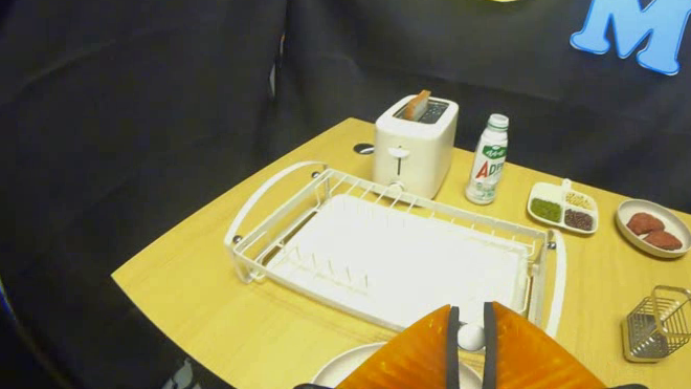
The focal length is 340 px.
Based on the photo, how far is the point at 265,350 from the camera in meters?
0.382

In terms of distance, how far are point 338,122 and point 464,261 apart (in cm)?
71.7

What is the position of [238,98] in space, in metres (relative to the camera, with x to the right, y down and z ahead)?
(-0.341, -0.308, 0.960)

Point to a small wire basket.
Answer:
(660,323)

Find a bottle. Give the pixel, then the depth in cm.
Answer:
[488,158], 55.9 cm

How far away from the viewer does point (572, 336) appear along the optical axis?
0.351 metres

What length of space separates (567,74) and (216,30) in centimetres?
96.2

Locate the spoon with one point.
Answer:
(471,336)

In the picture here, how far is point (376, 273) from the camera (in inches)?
19.19

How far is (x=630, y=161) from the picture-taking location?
714mm

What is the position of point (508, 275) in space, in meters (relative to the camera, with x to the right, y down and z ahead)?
(0.233, 0.143, 0.457)

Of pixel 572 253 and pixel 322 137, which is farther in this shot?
pixel 322 137

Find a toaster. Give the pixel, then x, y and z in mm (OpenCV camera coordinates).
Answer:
[416, 145], at (114, -92, 548)

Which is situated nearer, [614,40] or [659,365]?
[659,365]

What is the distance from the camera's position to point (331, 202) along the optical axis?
24.87 inches

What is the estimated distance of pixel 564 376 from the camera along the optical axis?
70 mm

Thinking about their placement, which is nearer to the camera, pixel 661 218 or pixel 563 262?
pixel 563 262

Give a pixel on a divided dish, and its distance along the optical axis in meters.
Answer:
(563, 207), 0.589 meters

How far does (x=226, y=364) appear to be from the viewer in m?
0.361

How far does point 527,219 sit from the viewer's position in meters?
0.587

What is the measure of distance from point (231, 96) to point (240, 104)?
41mm

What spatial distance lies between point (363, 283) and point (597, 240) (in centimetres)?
44.0

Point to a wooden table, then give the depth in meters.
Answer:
(238, 307), 0.441 meters
